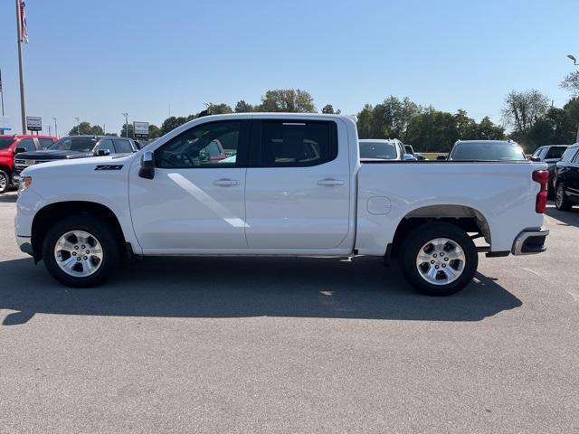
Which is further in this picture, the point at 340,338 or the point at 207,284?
the point at 207,284

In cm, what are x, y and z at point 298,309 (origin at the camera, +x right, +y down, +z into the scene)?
(10, 95, 516)

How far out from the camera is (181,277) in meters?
6.36

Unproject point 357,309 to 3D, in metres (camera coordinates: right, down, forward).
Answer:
(0.71, 0.96, 5.19)

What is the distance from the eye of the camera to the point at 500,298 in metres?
5.66

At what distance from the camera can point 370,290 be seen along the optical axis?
587 centimetres

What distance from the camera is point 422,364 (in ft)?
12.8

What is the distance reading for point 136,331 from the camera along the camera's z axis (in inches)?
178

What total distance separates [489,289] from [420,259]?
110cm

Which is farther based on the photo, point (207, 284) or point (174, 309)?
point (207, 284)

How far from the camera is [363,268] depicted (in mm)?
6887

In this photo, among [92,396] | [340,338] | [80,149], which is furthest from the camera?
[80,149]

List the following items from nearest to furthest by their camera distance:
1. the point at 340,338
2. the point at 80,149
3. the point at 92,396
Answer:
the point at 92,396
the point at 340,338
the point at 80,149

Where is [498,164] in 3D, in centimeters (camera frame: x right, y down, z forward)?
(226, -57, 545)

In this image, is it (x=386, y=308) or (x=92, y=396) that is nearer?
(x=92, y=396)

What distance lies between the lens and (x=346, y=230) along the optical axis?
18.1 feet

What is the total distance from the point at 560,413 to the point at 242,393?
207 cm

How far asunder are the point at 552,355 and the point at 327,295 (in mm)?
2334

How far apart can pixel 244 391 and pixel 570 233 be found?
8837 millimetres

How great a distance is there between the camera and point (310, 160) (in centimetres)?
559

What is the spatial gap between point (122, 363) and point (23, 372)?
0.69 m

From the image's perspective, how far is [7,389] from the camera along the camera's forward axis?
3443 mm

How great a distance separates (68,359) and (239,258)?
3.63 meters
